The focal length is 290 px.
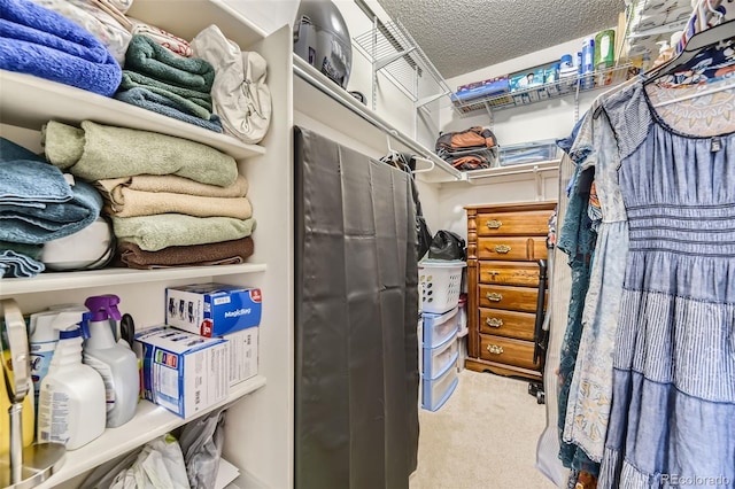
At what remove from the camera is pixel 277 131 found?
857mm

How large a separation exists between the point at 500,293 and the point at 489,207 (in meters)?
0.73

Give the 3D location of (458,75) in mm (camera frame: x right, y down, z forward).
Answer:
(892, -1654, 2855)

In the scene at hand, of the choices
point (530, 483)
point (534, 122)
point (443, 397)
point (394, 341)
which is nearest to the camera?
point (394, 341)

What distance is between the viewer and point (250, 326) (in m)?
0.85

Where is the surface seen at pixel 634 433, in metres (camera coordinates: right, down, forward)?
(0.54, 0.38, 0.59)

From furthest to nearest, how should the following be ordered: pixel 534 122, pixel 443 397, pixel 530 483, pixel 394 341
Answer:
pixel 534 122
pixel 443 397
pixel 530 483
pixel 394 341

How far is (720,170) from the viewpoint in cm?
56

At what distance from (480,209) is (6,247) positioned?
2.59 metres

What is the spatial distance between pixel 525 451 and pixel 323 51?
2194 millimetres

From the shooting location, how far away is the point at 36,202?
0.48 meters

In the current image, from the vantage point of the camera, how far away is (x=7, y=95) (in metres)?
0.49

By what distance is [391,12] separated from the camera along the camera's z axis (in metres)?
1.97

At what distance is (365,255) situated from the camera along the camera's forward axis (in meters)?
1.05

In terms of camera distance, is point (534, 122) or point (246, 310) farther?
point (534, 122)

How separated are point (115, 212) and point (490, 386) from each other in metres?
2.56

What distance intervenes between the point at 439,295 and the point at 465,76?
218 cm

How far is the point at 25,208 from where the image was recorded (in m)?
0.48

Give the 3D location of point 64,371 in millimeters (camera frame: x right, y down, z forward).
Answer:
(-568, 238, 549)

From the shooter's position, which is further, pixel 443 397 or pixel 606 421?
pixel 443 397

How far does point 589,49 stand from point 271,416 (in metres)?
2.92

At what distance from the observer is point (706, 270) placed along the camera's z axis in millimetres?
547
